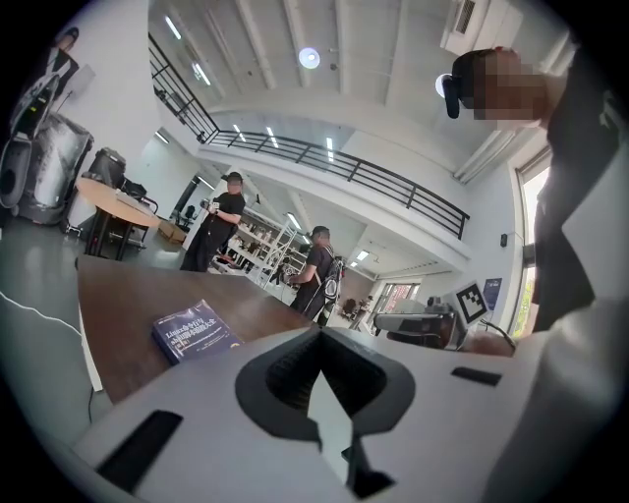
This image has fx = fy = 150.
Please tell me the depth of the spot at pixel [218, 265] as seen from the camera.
323.4 cm.
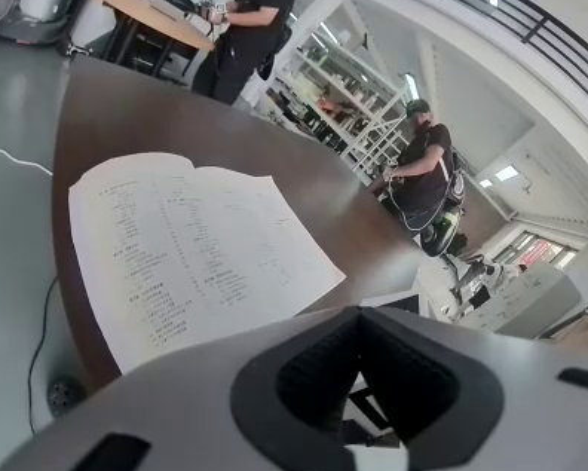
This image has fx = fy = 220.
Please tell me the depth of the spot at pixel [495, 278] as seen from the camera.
268.7 cm.
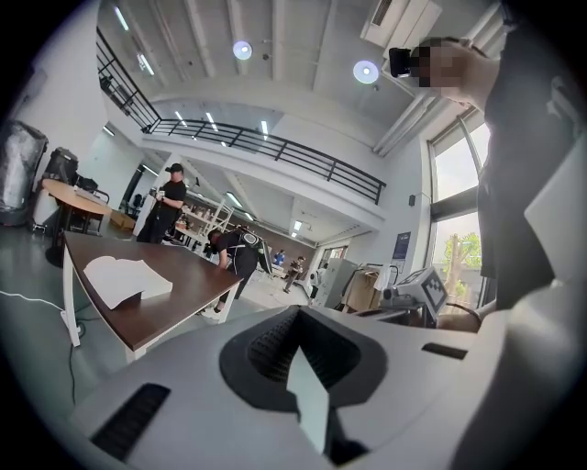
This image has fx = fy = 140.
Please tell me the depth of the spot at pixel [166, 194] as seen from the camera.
163.0 cm.
